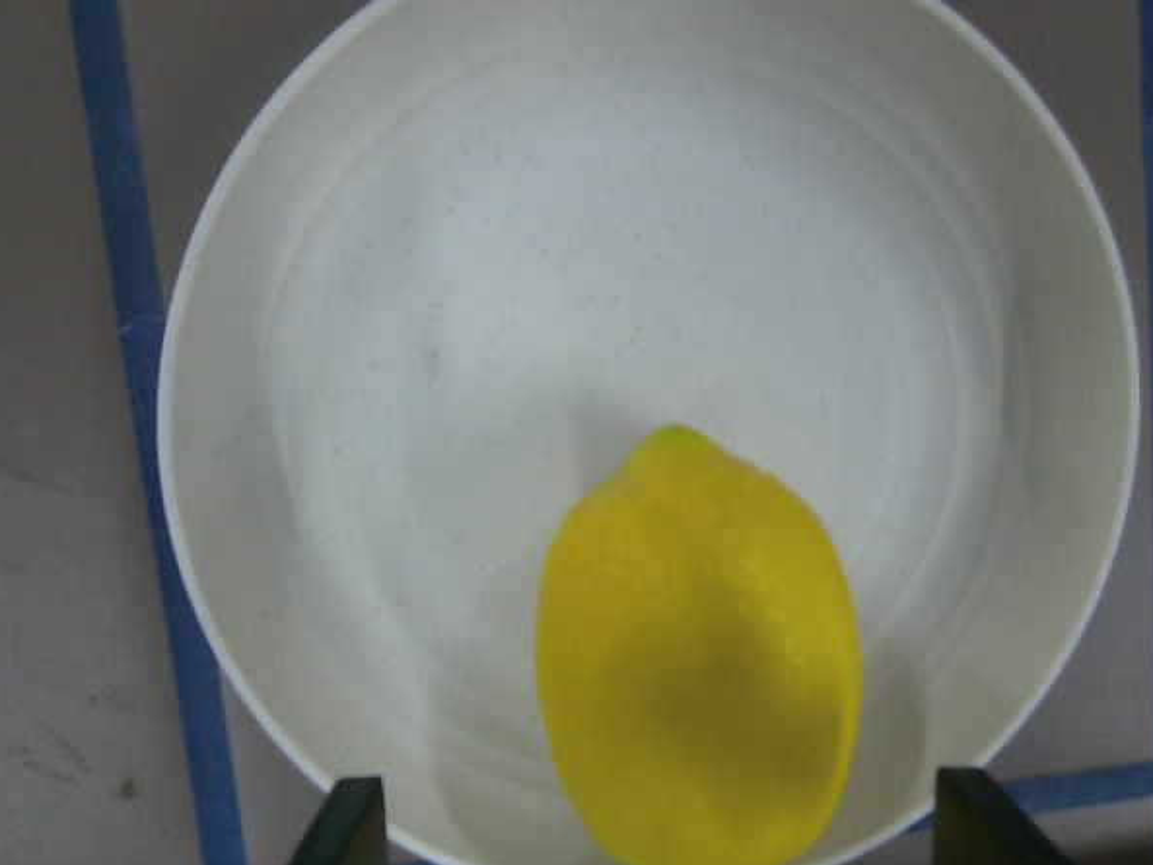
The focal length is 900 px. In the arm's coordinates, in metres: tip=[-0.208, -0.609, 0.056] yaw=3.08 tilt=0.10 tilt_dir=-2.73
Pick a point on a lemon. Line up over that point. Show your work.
Lemon: at (700, 659)
Spot straight below the gripper: (653, 791)
Error right in the picture ≈ 0.008 m
Error up in the picture ≈ 0.025 m
Picture right, in the arm's axes = (cos(yaw), sin(yaw)) = (cos(3.08), sin(3.08)) = (-0.998, 0.062)
Picture up, in the arm's axes = (-sin(yaw), cos(yaw)) = (-0.062, -0.998)
Move = error right × picture right + error up × picture up = 0.008 × (-0.998, 0.062) + 0.025 × (-0.062, -0.998) = (-0.010, -0.024) m
Goal = tip + move = (-0.208, -0.609) + (-0.010, -0.024) = (-0.218, -0.633) m
Distance to move = √((-0.010)² + (-0.024)²) = 0.026 m
Lined up before moving (within 0.02 m)? 0.026 ≥ 0.02, so no
